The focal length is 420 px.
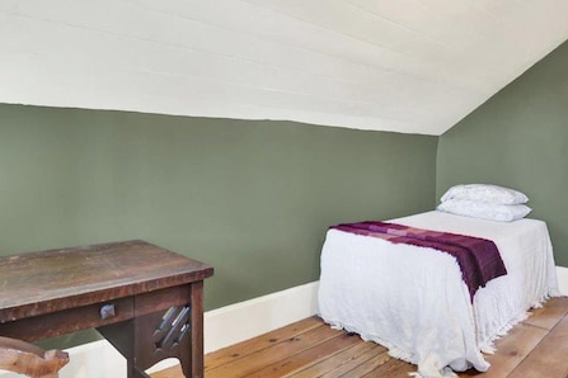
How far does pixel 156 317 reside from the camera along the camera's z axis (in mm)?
1599

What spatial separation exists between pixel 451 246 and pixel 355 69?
1193mm

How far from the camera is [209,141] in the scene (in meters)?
2.44

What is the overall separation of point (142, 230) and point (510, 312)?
2433mm

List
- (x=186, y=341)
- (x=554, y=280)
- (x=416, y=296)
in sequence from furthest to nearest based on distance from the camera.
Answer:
(x=554, y=280) → (x=416, y=296) → (x=186, y=341)

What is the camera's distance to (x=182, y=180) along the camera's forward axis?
2.34 m

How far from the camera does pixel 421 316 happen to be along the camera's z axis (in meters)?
2.34

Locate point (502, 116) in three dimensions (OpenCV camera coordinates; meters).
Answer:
(2.00, -0.67, 3.74)

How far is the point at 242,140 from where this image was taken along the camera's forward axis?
8.50ft

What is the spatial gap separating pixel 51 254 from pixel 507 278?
2668 mm

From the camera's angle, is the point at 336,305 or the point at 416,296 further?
the point at 336,305

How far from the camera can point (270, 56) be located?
211 cm

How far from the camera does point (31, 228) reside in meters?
1.87

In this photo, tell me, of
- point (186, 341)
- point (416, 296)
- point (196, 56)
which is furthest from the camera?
point (416, 296)

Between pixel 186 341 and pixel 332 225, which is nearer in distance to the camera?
pixel 186 341

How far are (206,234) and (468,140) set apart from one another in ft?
9.19

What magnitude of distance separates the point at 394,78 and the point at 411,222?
3.87ft

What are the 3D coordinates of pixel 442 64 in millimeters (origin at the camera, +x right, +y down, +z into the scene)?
(1114, -879, 2861)

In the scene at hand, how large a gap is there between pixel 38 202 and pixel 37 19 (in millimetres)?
819

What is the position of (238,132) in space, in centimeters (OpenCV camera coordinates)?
(-28, -35, 257)

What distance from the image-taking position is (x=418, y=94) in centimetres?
314

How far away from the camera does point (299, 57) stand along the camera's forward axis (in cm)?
221

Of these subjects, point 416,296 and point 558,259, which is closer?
point 416,296
